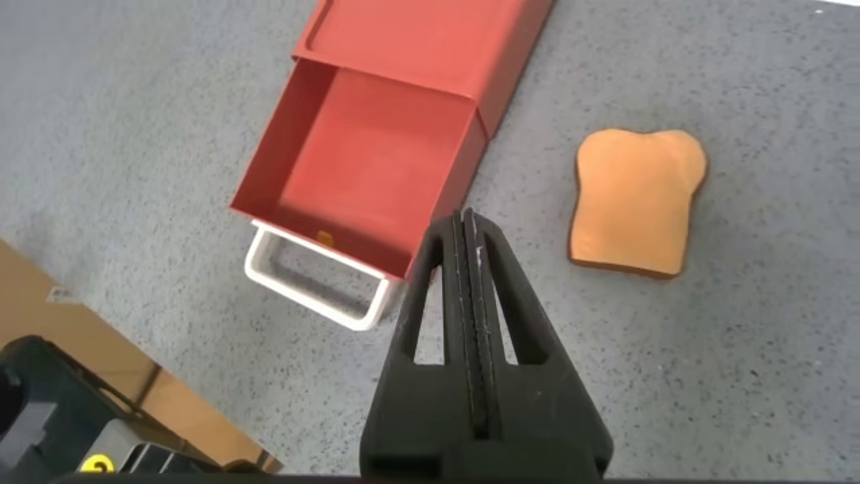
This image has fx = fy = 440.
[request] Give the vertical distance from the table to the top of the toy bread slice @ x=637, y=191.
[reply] 2.5cm
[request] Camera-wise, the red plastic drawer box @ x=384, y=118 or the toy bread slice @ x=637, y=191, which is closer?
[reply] The toy bread slice
